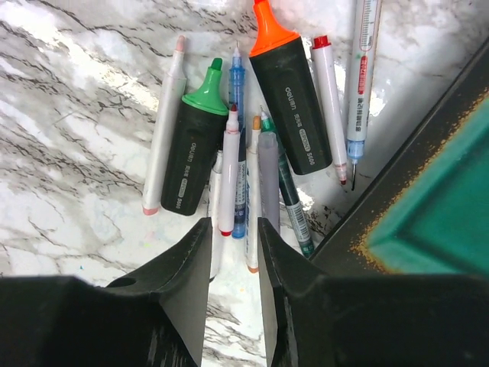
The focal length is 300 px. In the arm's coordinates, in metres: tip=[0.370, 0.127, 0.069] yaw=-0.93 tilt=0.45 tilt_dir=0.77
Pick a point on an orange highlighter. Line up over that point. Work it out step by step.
Orange highlighter: pixel (286, 100)
Where the gripper would land: (240, 188)
Error right in the image ≈ 0.026 m
Error up in the image ≈ 0.054 m
Image right, in the arm's axes = (cos(yaw), sin(yaw)) = (cos(-0.93), sin(-0.93)) = (0.598, -0.802)
Image up, in the arm's axes = (-sin(yaw), cos(yaw)) = (0.802, 0.598)
Move = error right * image right + error up * image up = 0.026 * (0.598, -0.802) + 0.054 * (0.802, 0.598) = (0.059, 0.011) m
New position = tip + move = (0.370, 0.127) + (0.059, 0.011) = (0.429, 0.138) m
Length of the move = sqrt(0.059^2 + 0.011^2) = 0.060 m
Lined up to begin with (within 0.02 m)? 0.060 >= 0.02, so no
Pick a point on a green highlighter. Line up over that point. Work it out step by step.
Green highlighter: pixel (195, 149)
Where the gripper would land: (240, 188)
Error right in the image ≈ -0.025 m
Error up in the image ≈ 0.027 m
Image right, in the arm's axes = (cos(yaw), sin(yaw)) = (cos(-0.93), sin(-0.93)) = (0.598, -0.802)
Image up, in the arm's axes = (-sin(yaw), cos(yaw)) = (0.802, 0.598)
Move = error right * image right + error up * image up = -0.025 * (0.598, -0.802) + 0.027 * (0.802, 0.598) = (0.007, 0.036) m
New position = tip + move = (0.370, 0.127) + (0.007, 0.036) = (0.377, 0.163) m
Length of the move = sqrt(0.007^2 + 0.036^2) = 0.037 m
Lined up to begin with (within 0.02 m)? 0.037 >= 0.02, so no
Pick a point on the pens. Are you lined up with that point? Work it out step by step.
Pens: pixel (241, 176)
Where the gripper would land: (240, 188)
Error right in the image ≈ 0.001 m
Error up in the image ≈ 0.008 m
Image right, in the arm's axes = (cos(yaw), sin(yaw)) = (cos(-0.93), sin(-0.93)) = (0.598, -0.802)
Image up, in the arm's axes = (-sin(yaw), cos(yaw)) = (0.802, 0.598)
Move = error right * image right + error up * image up = 0.001 * (0.598, -0.802) + 0.008 * (0.802, 0.598) = (0.007, 0.004) m
New position = tip + move = (0.370, 0.127) + (0.007, 0.004) = (0.377, 0.131) m
Length of the move = sqrt(0.007^2 + 0.004^2) = 0.008 m
Lined up (within 0.02 m)? 0.008 < 0.02, so yes
